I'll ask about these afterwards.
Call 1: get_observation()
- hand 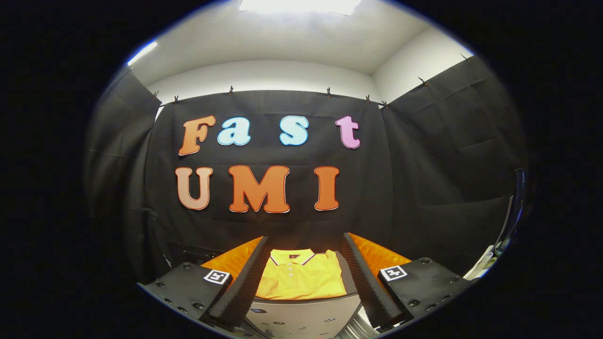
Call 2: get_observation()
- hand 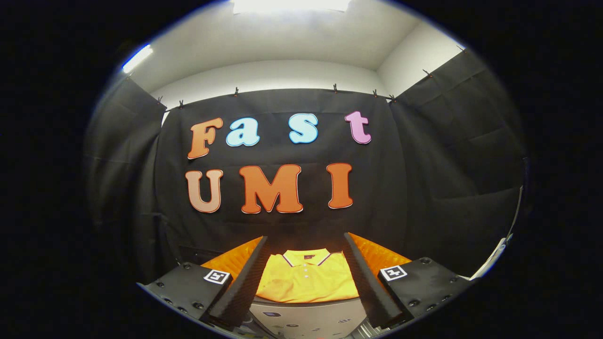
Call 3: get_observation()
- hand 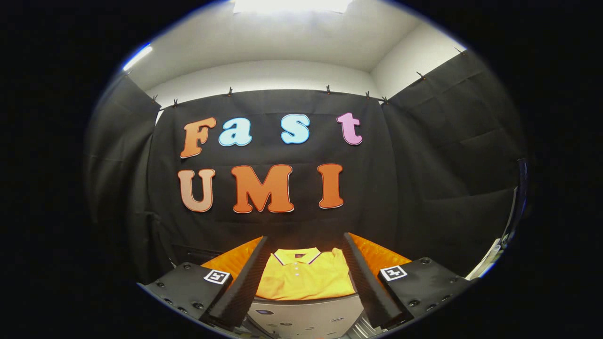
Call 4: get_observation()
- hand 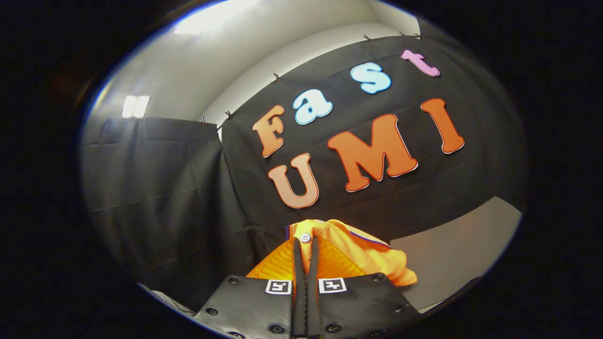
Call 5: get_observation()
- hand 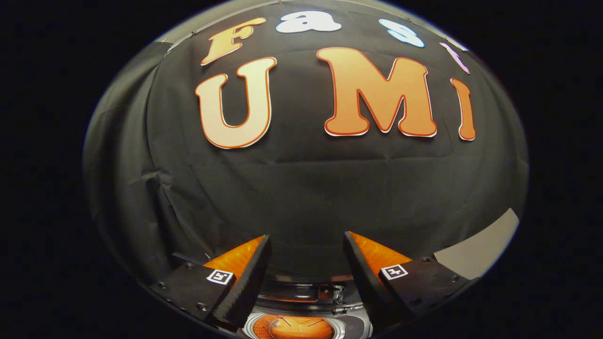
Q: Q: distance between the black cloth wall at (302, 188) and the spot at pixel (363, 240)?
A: about 13 in
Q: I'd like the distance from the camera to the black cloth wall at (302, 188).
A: about 17 in
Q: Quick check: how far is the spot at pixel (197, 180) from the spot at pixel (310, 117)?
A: about 20 in
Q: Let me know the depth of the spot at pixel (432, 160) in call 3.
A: about 30 in
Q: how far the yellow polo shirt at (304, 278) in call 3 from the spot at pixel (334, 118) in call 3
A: about 45 in
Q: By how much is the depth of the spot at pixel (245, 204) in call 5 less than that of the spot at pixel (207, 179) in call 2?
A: 15 in
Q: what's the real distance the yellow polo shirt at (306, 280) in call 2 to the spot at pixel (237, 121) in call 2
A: about 45 in
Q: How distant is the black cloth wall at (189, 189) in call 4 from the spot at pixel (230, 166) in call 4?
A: about 17 in
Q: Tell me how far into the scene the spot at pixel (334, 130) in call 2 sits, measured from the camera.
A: about 40 in
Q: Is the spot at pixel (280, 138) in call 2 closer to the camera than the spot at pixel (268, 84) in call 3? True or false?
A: true
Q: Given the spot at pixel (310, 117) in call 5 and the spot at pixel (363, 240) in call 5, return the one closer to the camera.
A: the spot at pixel (363, 240) in call 5
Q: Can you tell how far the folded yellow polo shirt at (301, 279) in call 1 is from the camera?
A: about 14 in
